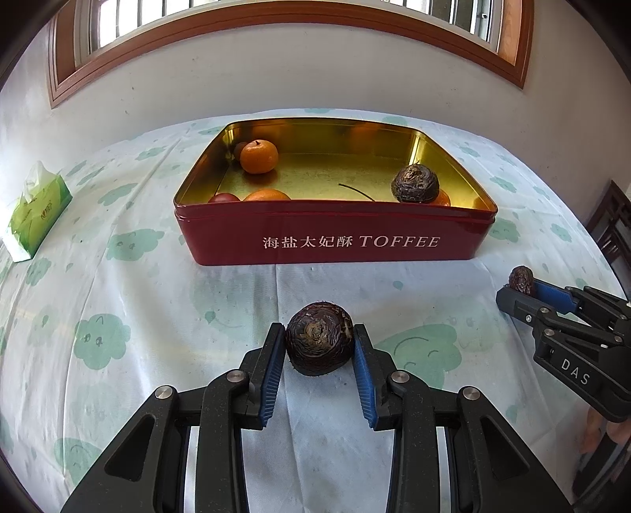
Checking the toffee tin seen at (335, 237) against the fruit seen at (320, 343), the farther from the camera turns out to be the toffee tin.
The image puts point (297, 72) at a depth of 44.3 cm.
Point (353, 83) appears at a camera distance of 47.6 cm.
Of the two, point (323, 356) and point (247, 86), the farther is point (247, 86).
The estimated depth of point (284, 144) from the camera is 26.6 cm.
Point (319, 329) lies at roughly 10.6 cm from the camera.
